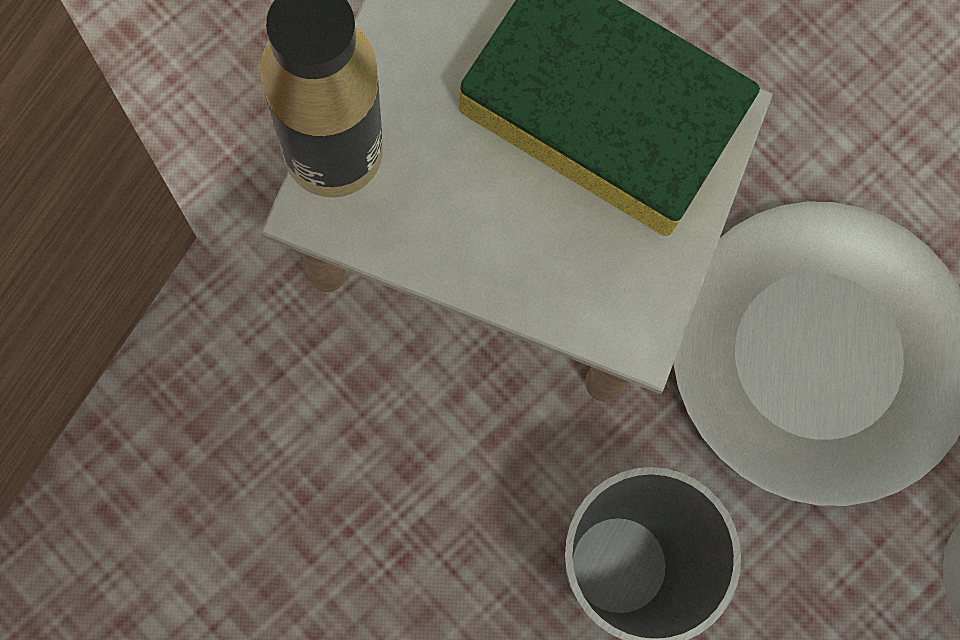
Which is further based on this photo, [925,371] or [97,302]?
[925,371]

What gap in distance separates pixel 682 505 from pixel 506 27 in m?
0.217

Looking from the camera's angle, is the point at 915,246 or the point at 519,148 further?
the point at 915,246

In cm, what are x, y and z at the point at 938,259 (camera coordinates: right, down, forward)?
(22.5, -3.0, 71.3)

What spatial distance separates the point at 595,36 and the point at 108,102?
20.6cm

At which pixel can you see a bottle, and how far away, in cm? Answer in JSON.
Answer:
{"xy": [322, 95], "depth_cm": 51.5}

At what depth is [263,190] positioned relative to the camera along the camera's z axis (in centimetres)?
72.3

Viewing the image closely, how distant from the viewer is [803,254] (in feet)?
2.358

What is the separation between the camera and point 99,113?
20.36 inches

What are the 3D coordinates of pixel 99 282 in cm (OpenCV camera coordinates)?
(-16.2, -1.6, 61.9)

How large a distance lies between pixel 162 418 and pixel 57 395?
60mm

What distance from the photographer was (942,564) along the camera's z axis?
699mm

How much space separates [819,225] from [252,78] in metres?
0.293

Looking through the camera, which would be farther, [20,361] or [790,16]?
[790,16]

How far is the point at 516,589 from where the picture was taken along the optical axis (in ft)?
2.257

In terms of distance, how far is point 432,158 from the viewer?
62.6 centimetres

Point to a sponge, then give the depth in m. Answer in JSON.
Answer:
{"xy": [608, 102], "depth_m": 0.602}

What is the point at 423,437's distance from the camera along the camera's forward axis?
701mm

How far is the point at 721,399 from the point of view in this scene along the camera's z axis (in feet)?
2.296
